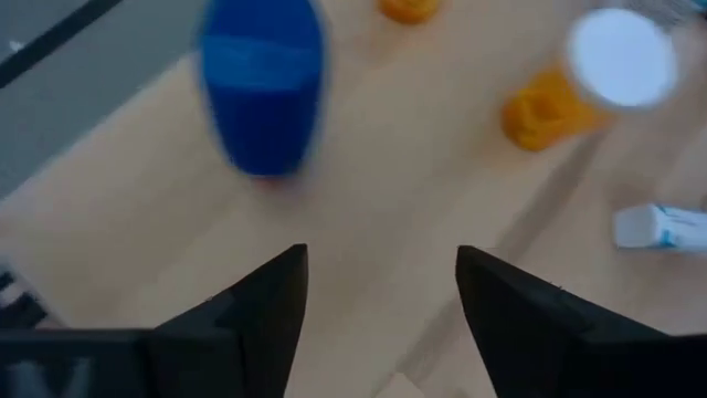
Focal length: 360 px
### Should the camera pan left to bring the white bottle seen at (652, 226) to the centre of the shot?
no

### After a quarter turn clockwise of the image, which of the white bottle seen at (652, 226) or the white cap seen at (622, 59) lies closer to the left edge?
the white bottle

### For the blue bottle seen at (261, 34) to have a smaller x coordinate than the white bottle seen at (652, 226), which way must the x-axis increase across the image: left or right?
right

### If the gripper pulled the white cap seen at (622, 59) sideways toward itself, which way would the white cap seen at (622, 59) slide, left or right, from the camera's view?
left

### Suppose a sound pulse were emitted from the camera. Which would it hit sooner, the white cap seen at (622, 59) or the white bottle seen at (652, 226)?
the white cap

### Which of right or left would make the claim 'the white cap seen at (622, 59) isn't on the gripper's ___' the truth, judging by the camera view?
left

